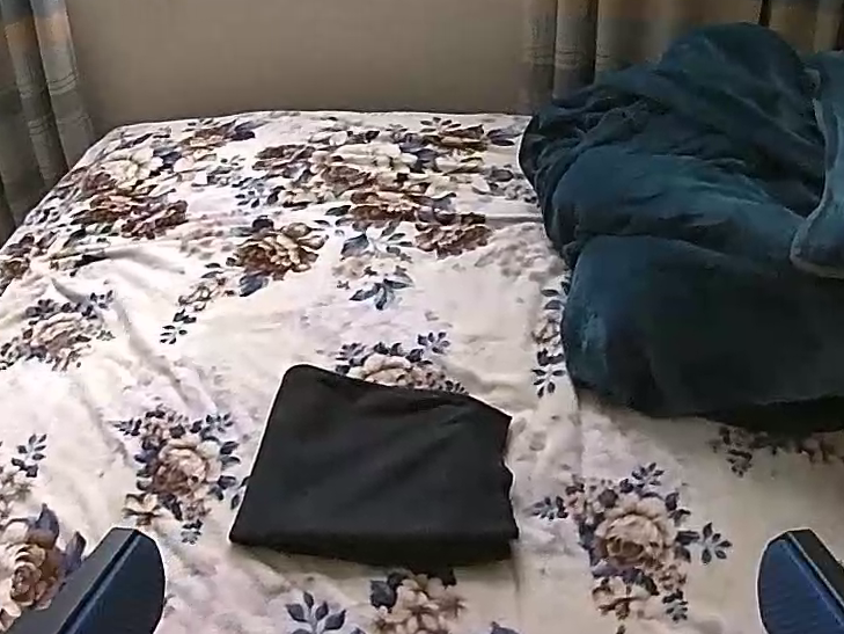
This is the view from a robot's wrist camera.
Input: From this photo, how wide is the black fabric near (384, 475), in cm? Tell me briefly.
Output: Edge to edge, the black fabric near (384, 475) spans 32.3 centimetres.
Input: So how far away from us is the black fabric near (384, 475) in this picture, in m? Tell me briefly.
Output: The distance from the camera to the black fabric near (384, 475) is 0.865 metres.
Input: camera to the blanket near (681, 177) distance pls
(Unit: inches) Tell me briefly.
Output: From the lens, the blanket near (681, 177) is about 39.4 inches away.
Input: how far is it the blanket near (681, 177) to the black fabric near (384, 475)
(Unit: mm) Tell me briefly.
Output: As the crow flies, the blanket near (681, 177) to the black fabric near (384, 475) is 593 millimetres.
